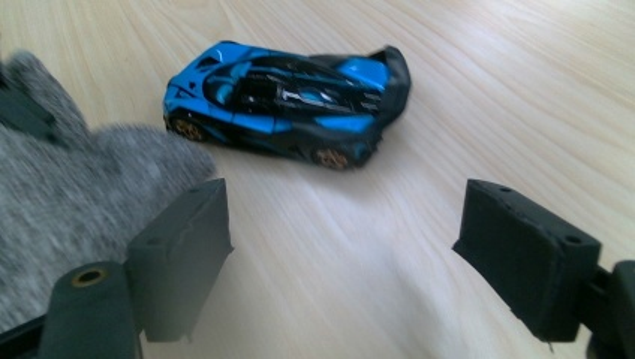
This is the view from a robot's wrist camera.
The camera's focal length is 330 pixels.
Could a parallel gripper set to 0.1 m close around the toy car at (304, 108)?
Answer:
yes
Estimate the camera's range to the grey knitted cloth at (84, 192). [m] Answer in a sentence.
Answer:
I'd say 0.117 m.
